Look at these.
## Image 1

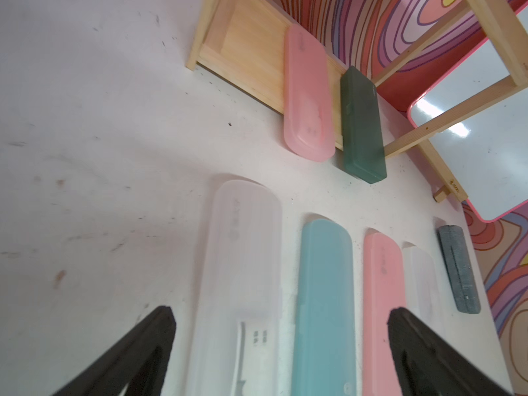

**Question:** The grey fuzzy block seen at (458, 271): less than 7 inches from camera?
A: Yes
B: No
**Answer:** B: No

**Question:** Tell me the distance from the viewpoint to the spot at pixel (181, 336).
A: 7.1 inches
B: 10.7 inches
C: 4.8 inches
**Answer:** A: 7.1 inches

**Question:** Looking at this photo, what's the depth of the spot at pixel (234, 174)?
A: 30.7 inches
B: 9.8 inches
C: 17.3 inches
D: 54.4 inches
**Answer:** B: 9.8 inches

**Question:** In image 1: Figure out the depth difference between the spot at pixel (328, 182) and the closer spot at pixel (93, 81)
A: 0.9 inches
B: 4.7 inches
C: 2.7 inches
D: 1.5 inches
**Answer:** B: 4.7 inches

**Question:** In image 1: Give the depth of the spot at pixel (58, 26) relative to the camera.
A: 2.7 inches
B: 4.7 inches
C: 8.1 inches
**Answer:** C: 8.1 inches

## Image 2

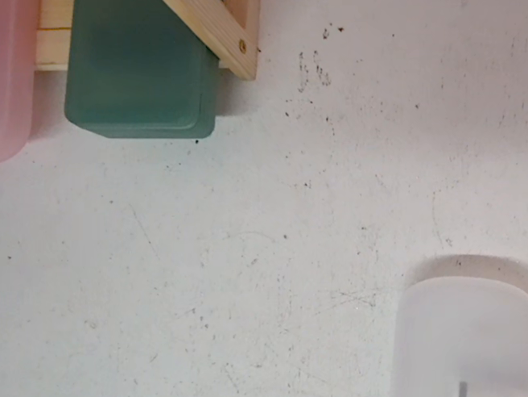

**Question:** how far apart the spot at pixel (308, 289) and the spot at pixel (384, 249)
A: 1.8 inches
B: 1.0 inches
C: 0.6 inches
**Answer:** A: 1.8 inches

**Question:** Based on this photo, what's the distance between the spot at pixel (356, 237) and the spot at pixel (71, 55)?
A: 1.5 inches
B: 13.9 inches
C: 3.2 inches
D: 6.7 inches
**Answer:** D: 6.7 inches

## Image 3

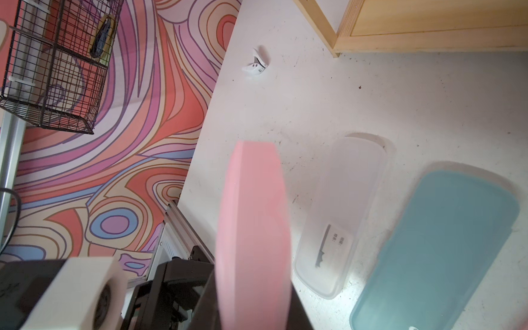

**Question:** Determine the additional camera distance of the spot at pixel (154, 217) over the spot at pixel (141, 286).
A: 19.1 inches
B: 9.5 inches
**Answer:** A: 19.1 inches

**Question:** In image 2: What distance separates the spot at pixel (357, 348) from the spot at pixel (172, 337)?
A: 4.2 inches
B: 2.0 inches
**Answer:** A: 4.2 inches

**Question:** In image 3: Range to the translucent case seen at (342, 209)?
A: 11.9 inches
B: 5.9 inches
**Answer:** A: 11.9 inches

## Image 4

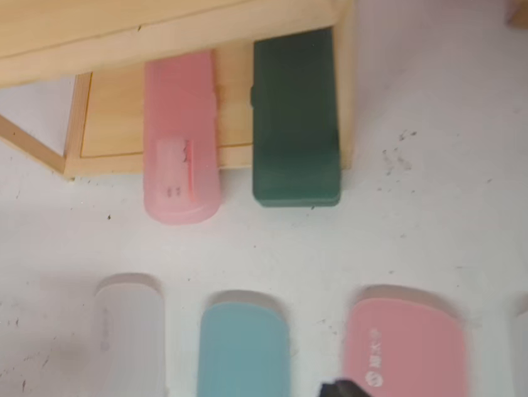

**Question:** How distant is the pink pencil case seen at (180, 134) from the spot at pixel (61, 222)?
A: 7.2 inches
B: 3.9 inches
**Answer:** A: 7.2 inches

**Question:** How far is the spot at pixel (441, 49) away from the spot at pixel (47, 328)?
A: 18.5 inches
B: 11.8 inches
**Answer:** A: 18.5 inches

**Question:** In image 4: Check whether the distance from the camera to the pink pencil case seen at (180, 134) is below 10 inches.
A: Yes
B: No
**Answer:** B: No

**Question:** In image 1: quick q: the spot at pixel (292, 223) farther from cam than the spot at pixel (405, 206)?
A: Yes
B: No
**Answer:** B: No

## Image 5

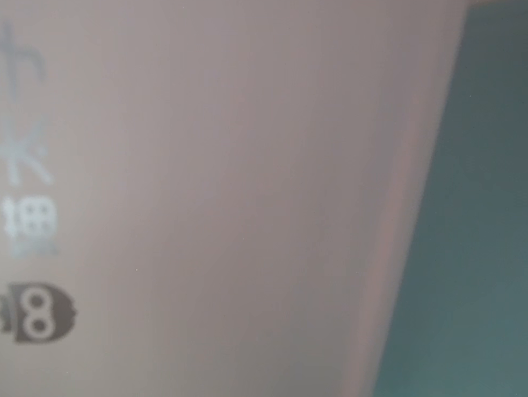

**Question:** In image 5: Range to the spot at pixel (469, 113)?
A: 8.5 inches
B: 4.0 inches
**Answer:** B: 4.0 inches

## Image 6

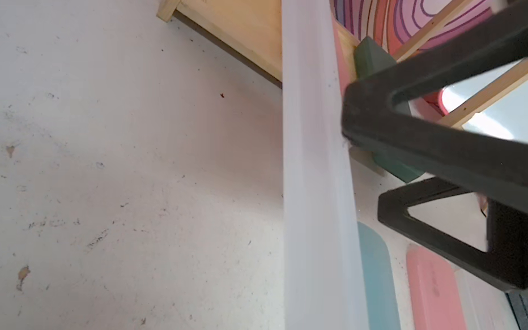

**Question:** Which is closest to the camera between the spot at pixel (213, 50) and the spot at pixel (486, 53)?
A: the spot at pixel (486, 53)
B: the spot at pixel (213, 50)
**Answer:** A: the spot at pixel (486, 53)

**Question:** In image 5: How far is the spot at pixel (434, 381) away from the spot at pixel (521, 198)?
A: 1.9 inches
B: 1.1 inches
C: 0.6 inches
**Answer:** A: 1.9 inches

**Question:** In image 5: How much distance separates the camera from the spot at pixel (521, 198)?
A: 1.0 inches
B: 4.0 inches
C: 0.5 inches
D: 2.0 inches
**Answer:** B: 4.0 inches

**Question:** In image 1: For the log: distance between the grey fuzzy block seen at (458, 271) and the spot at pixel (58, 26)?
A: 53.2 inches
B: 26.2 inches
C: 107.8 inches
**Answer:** B: 26.2 inches

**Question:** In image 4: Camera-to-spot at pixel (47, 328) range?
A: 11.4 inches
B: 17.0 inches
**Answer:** B: 17.0 inches

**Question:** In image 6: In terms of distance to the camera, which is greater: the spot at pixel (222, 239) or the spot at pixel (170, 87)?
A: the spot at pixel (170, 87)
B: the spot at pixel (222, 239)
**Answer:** A: the spot at pixel (170, 87)

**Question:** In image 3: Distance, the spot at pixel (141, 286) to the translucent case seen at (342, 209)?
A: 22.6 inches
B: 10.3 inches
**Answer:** B: 10.3 inches

